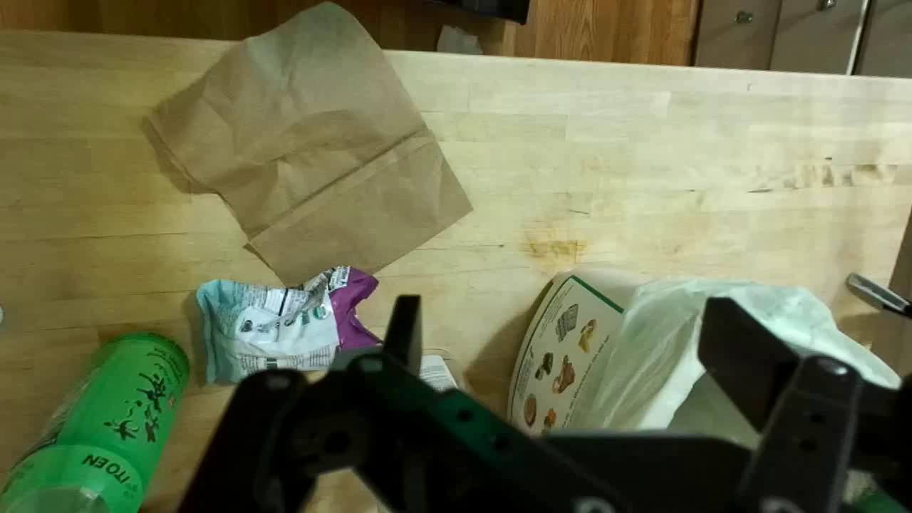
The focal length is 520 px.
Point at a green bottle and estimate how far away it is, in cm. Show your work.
Position in the image: (107, 430)
Edges: (62, 408), (153, 476)
Apparent span = √((153 − 62)² + (476 − 408)²) = 114 px
Actual span ≈ 6.6 cm
Depth = focal length × actual span ÷ apparent span = 520 × 6.6 ÷ 114 = 30.1 cm
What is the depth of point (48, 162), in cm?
35.9
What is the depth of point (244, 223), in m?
0.407
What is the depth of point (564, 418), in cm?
39.9
